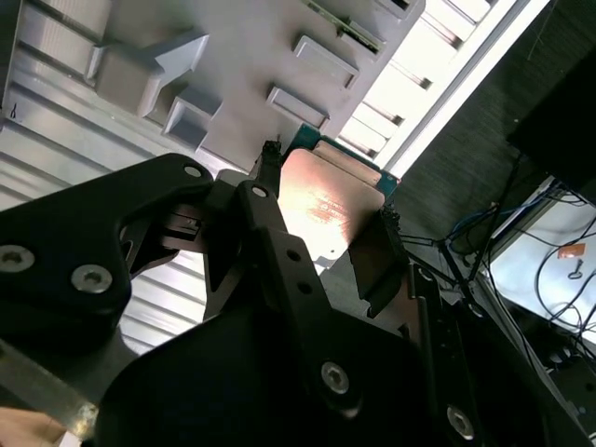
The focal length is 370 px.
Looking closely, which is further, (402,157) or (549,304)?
(549,304)

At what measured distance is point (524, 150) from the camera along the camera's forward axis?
1134mm

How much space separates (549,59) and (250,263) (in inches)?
53.16

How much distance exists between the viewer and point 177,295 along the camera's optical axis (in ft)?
1.562

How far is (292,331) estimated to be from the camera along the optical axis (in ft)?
0.220

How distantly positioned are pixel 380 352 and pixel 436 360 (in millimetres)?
12

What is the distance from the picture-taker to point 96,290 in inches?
2.44

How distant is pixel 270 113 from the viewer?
34.2 cm

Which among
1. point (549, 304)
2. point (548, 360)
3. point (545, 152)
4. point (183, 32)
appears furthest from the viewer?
point (548, 360)

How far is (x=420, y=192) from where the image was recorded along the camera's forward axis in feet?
4.421

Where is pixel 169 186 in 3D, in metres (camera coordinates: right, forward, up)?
(-0.033, 0.095, 0.009)

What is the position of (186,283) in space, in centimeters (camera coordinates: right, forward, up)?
(-13.8, 46.6, -7.8)

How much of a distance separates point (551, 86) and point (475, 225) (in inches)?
19.68

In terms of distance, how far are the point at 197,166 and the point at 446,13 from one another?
29.2 cm

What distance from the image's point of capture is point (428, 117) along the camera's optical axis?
13.73 inches

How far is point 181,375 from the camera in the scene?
58 millimetres

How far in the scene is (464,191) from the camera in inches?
52.75

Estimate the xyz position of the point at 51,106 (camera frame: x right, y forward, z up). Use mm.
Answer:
(-233, 348, 110)

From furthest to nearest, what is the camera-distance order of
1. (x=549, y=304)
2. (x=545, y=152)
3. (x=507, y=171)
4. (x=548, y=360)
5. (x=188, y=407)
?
(x=548, y=360) → (x=549, y=304) → (x=507, y=171) → (x=545, y=152) → (x=188, y=407)

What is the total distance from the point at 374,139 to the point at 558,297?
1468 millimetres

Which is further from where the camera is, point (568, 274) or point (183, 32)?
point (568, 274)

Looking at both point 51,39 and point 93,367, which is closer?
point 93,367

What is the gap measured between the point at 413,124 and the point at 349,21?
11.1cm
